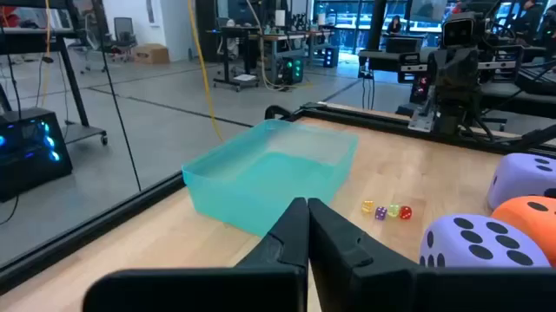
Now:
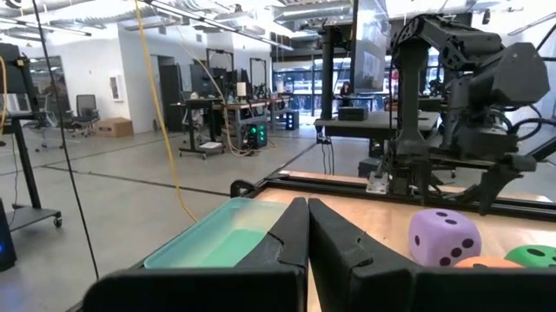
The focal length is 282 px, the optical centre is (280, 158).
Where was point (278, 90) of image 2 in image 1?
[319, 22]
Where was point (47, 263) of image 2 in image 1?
[97, 174]
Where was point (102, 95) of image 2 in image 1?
[138, 19]
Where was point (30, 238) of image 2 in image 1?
[82, 152]
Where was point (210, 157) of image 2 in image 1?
[244, 89]
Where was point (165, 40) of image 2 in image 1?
out of view
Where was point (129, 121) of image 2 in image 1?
[165, 48]
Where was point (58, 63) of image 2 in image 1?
out of view
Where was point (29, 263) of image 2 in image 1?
[83, 173]
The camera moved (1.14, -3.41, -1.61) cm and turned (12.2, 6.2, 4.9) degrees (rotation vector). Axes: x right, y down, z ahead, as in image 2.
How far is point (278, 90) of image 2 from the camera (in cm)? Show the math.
Match in image 1: (319, 22)
Lens distortion: small
Corrected for the turn = (319, 22) rotated by (-12.2, -6.2, -4.9) degrees = (278, 89)
Shift in y = 89 − 90 = -1 px, too small to triangulate
Depth ≈ 602.1 cm
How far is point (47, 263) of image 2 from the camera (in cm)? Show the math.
Match in image 1: (97, 174)
Lens distortion: small
Corrected for the turn = (97, 174) rotated by (-12.2, -6.2, -4.9) degrees = (46, 259)
Shift in y = 259 − 263 = -4 px, too small to triangulate
Depth ≈ 193.2 cm
